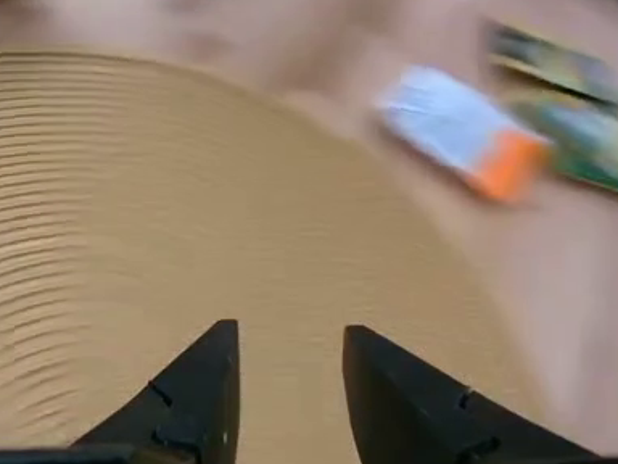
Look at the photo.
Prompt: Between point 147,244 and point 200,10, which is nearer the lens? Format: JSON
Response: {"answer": "point 147,244"}

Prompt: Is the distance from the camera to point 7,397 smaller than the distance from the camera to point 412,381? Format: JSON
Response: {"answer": false}

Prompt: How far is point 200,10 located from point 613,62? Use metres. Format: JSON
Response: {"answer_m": 0.282}

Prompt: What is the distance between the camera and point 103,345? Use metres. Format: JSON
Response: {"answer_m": 0.176}

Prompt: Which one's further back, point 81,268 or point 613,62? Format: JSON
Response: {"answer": "point 613,62"}

